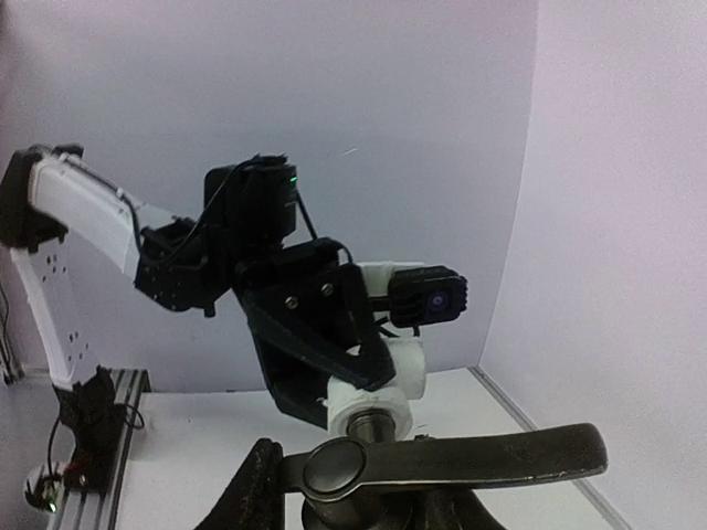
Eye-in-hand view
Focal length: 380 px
additional distance the spot at pixel <56, 190> beyond the spot at pixel <398, 269>: 4.7 cm.
closer: the spot at pixel <145, 67> or the spot at pixel <295, 337>: The spot at pixel <295, 337>.
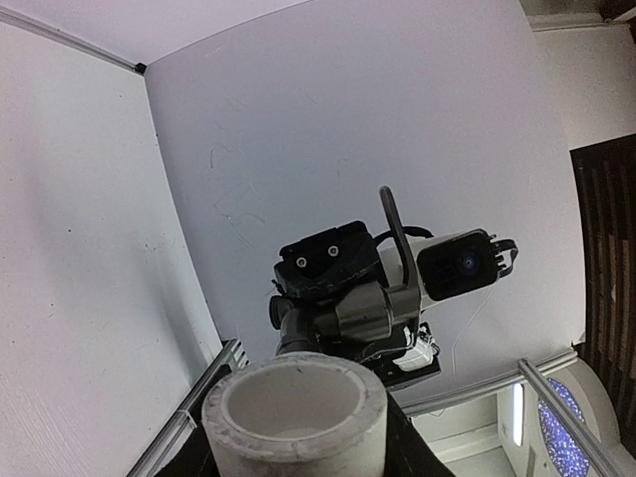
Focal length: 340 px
additional distance the spot at pixel <490, 211> beyond the spot at pixel <399, 463>: 65.2 cm.
closer: the spot at pixel <593, 124> or the spot at pixel <562, 464>: The spot at pixel <593, 124>.
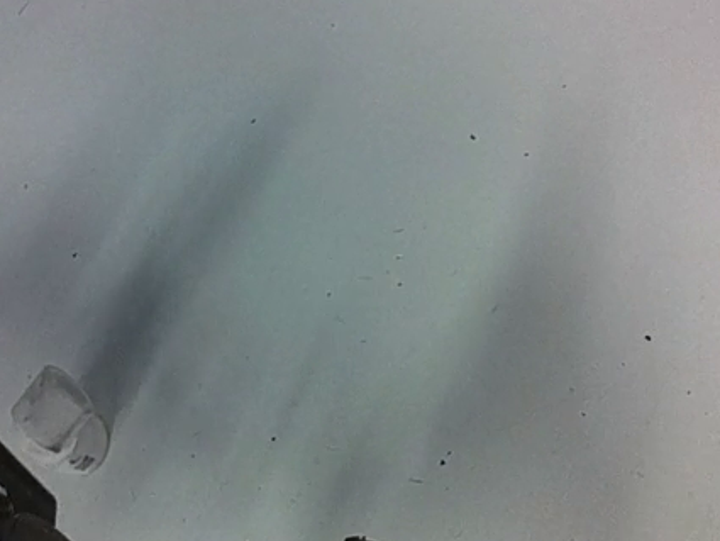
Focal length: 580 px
closer: the spot at pixel <136, 380> or the spot at pixel <443, 445>: The spot at pixel <443, 445>.
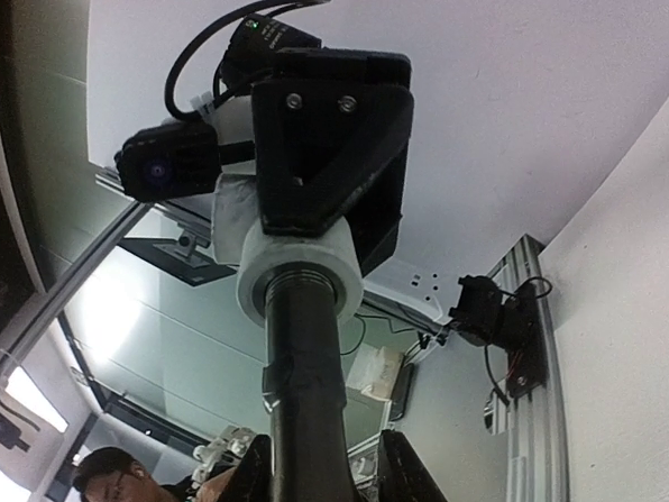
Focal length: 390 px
closer: the spot at pixel <189, 301> or the spot at pixel <391, 89>: The spot at pixel <391, 89>.
